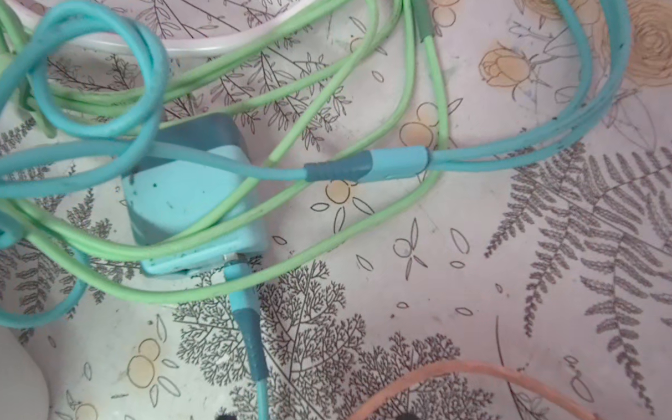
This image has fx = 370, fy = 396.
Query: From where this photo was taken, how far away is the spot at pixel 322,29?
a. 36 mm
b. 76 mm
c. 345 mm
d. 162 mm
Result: d
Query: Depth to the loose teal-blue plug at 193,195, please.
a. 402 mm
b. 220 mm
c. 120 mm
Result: c
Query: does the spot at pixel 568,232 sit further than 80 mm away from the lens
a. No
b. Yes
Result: b
